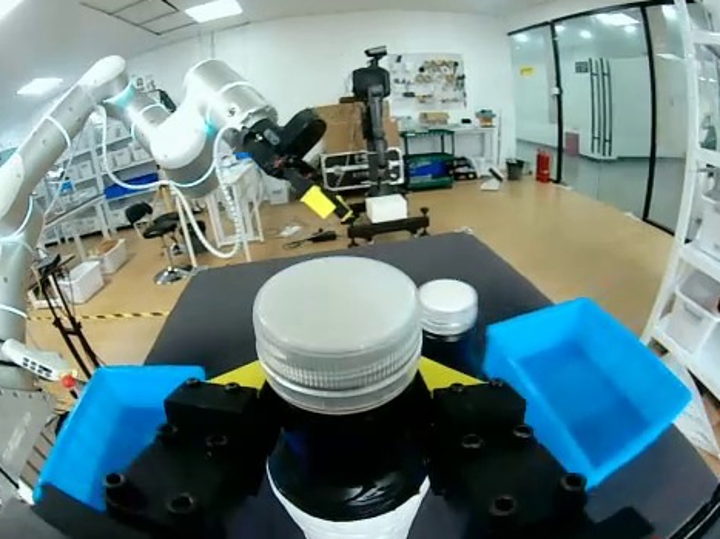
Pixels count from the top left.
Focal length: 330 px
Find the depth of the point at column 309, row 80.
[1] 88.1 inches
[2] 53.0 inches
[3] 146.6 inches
3
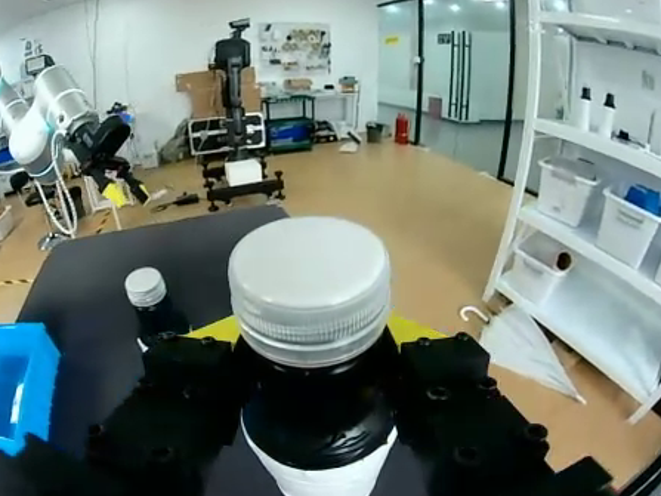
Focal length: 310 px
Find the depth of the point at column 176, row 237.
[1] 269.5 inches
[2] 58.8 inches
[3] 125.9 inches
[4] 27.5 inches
4
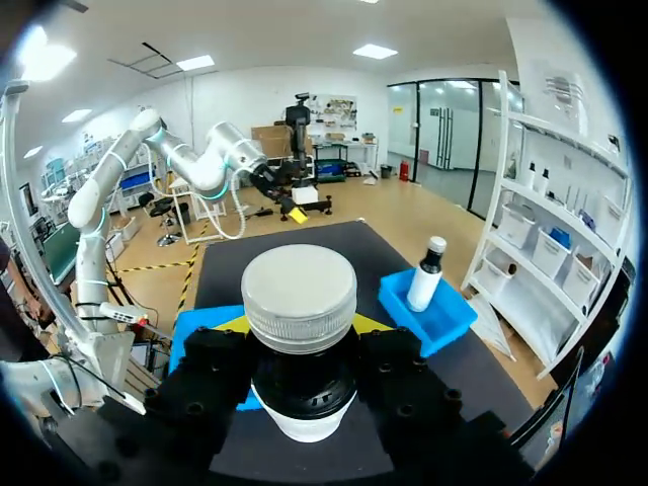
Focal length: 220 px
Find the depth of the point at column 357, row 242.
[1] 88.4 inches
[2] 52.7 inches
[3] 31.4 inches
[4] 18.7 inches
3
